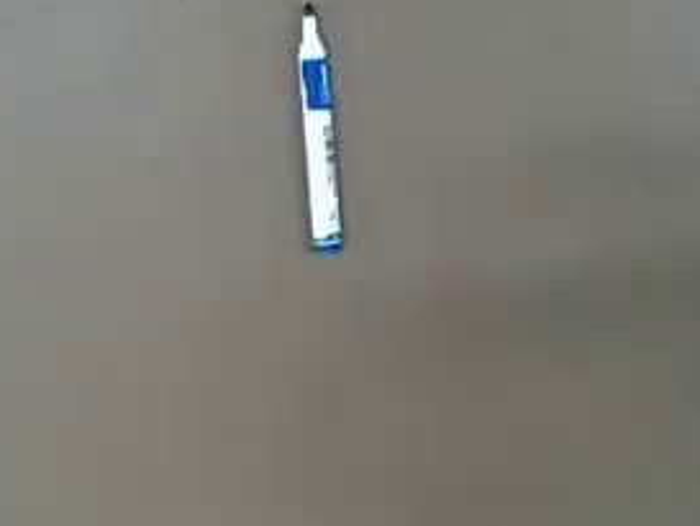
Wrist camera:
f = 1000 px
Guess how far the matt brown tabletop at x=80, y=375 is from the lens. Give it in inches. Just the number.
22.8
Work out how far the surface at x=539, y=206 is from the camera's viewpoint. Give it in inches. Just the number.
22.4
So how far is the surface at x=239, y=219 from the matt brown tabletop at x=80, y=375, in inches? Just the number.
5.2
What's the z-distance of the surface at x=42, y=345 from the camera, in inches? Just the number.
22.6
